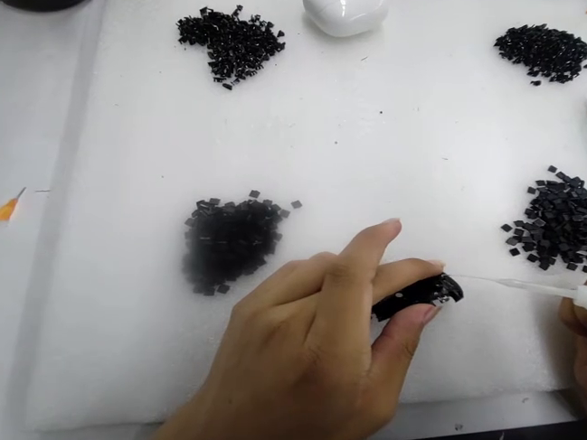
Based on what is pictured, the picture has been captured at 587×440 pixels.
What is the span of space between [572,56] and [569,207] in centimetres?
16.4

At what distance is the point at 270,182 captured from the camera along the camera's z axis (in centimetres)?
18.5

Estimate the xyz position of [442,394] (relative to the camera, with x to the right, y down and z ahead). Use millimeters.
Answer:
(84, 131, 154)

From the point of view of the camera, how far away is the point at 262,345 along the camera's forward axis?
11.8cm

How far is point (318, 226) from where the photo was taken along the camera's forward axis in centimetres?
17.8

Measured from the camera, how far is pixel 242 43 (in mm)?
198

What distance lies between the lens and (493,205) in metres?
0.169

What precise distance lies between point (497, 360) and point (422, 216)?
0.394 feet

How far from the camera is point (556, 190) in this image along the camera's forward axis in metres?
0.166

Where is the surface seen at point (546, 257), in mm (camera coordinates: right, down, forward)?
(163, 32, 159)

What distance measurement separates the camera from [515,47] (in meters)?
0.185

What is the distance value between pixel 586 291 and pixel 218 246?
0.186 meters

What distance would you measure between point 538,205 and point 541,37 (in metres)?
0.175

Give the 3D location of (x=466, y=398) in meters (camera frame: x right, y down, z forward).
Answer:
(0.099, 0.135, 0.153)

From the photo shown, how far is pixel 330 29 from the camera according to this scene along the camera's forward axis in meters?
0.195

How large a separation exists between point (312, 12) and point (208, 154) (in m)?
0.155

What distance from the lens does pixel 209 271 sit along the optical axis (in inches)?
6.79

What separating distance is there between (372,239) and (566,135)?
0.200m
